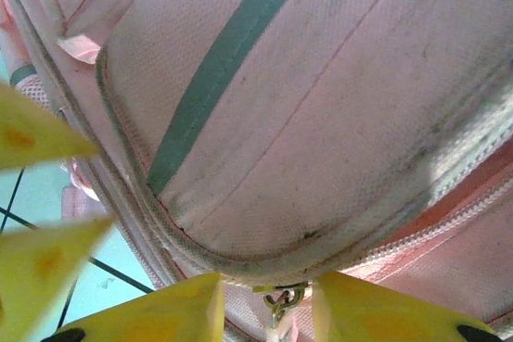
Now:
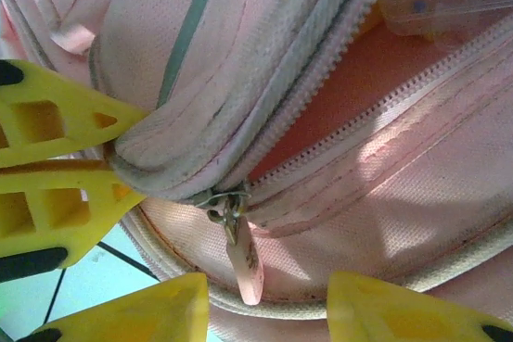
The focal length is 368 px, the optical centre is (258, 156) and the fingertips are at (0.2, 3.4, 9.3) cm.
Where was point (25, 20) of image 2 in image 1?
[26, 15]
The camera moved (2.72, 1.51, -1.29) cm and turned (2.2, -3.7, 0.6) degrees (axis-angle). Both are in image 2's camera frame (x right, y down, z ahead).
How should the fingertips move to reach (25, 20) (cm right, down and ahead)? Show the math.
Match in image 1: (26, 15)
Lens distortion: small
Without the rotation = (26, 15) rotated by (-2.2, 3.7, -0.6) degrees = (59, 38)
Parallax in x = 59 - 25 = 34 px
Pixels from centre = 59 - 258 = -199 px
Depth = (focal length * move right - pixels from centre * move ahead) / parallax = (368 * 2.72 - (-199) * (-1.29)) / 34 = (1000.96 - 256.71) / 34 = 744.25 / 34 = 21.9 cm
Right of the camera: about -14.1 cm
Down from the camera: about -8.2 cm
Offset = (right, down, depth) - fingertips = (-14.1, -8.2, 21.9) - (0.2, 3.4, 9.3) = (-14.3, -11.6, 12.6) cm
If I closed now, would that point be between the fingertips? no
